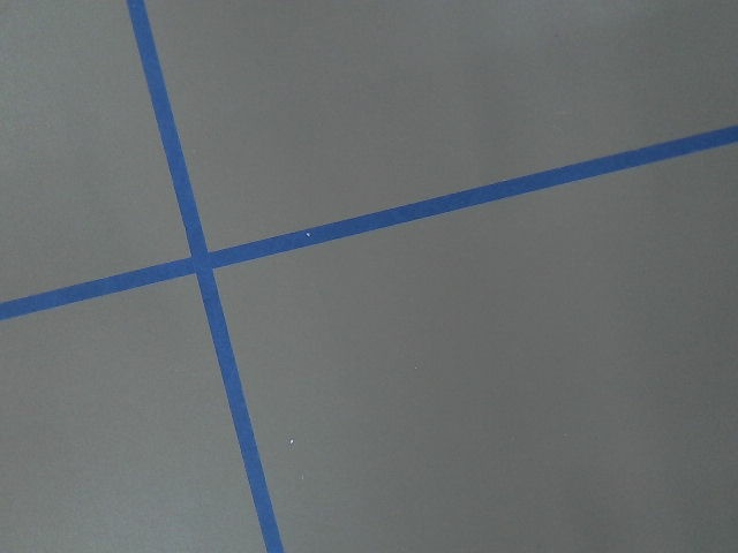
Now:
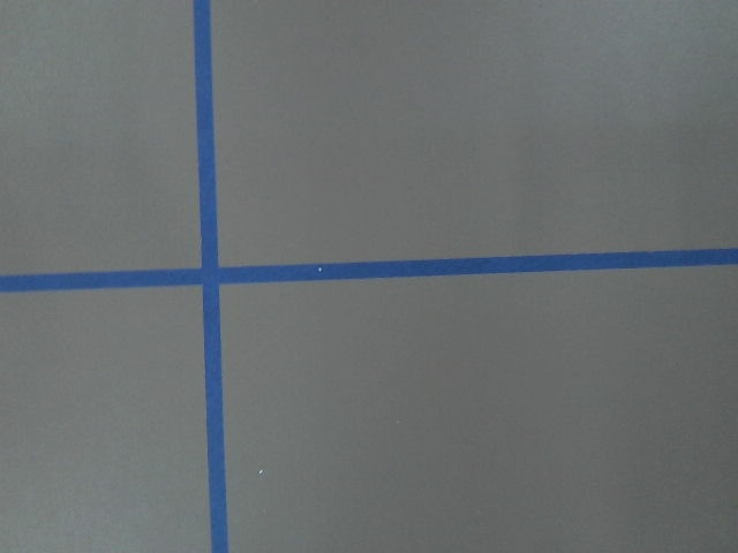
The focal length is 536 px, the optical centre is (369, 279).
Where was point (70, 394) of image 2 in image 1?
[93, 403]
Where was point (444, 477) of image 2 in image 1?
[470, 413]
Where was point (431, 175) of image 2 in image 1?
[400, 118]
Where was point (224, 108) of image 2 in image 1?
[179, 93]
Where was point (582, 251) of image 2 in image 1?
[566, 163]
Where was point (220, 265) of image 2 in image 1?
[209, 250]
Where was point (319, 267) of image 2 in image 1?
[308, 233]
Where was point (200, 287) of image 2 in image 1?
[194, 276]
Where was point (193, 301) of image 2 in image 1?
[190, 290]
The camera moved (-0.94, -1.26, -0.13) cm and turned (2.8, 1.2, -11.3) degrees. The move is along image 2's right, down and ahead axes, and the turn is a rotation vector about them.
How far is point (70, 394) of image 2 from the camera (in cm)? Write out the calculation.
In image 1: (93, 403)
Lens distortion: small
Corrected for the turn = (93, 403) rotated by (-2.8, -1.2, 11.3) degrees = (54, 373)
Parallax in y = 373 - 394 = -21 px
Pixels from centre = 373 - 279 = 94 px
Depth = (focal length · move down - pixels from centre · move ahead) / parallax = (536 · (-1.26) - 94 · (-0.13)) / (-21) = (-675.36 - (-12.22)) / (-21) = -663.14 / (-21) = 31.6 cm
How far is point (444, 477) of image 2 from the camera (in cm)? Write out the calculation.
In image 1: (470, 413)
Lens distortion: small
Corrected for the turn = (470, 413) rotated by (-2.8, -1.2, 11.3) degrees = (429, 457)
Parallax in y = 457 - 477 = -20 px
Pixels from centre = 457 - 279 = 178 px
Depth = (focal length · move down - pixels from centre · move ahead) / parallax = (536 · (-1.26) - 178 · (-0.13)) / (-20) = (-675.36 - (-23.14)) / (-20) = -652.22 / (-20) = 32.6 cm
